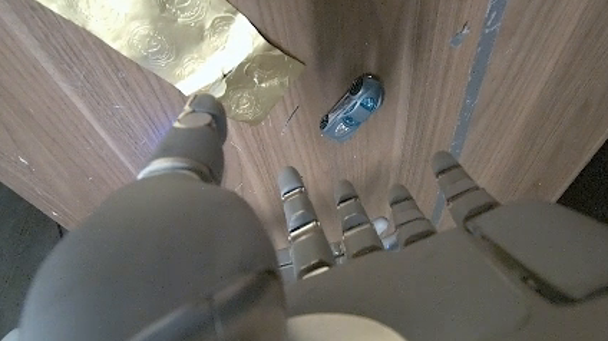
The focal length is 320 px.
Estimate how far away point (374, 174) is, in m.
0.416
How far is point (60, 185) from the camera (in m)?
0.316
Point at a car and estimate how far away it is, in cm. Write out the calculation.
Position in the image: (347, 108)
Edge pixels: (328, 138), (379, 80)
Span in the image = sqrt((379 - 328)^2 + (138 - 80)^2) = 77 px
True span: about 7.3 cm
Distance from the camera = focal length * true span / span in the image = 320 * 7.3 / 77 = 30.3 cm
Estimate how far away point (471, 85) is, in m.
0.339
